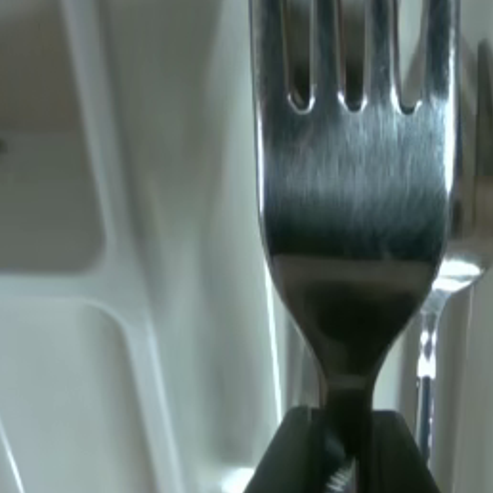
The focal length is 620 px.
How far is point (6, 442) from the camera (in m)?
0.182
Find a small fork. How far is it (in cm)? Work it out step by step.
Pixel: (354, 153)
Edges: (258, 163), (453, 163)
Apparent size = 453 - 258 = 195 px
Real size ≈ 2.6 cm
Distance = focal length · real size / apparent size = 620 · 2.6 / 195 = 8.3 cm
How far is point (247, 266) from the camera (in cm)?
14.7
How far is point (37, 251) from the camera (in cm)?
11.0
